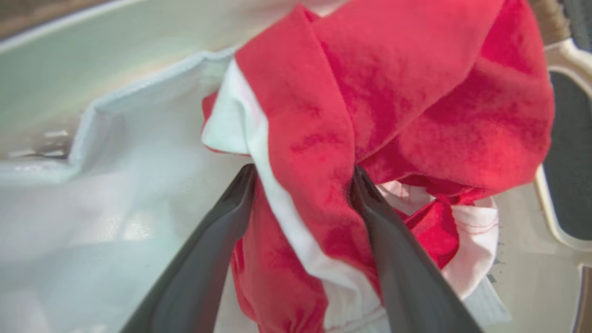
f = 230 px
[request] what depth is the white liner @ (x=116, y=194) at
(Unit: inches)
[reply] Somewhere near 4.2 inches.
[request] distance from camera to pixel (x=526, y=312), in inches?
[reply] I'd say 4.9 inches.
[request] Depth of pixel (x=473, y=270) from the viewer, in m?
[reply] I'd estimate 0.117 metres.
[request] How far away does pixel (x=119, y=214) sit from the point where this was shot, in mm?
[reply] Pixel (x=119, y=214) sits about 110 millimetres away.
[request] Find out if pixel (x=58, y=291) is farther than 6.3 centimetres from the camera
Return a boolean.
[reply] True
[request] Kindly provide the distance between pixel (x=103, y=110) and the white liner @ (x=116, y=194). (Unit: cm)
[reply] They're about 5.4 centimetres apart.
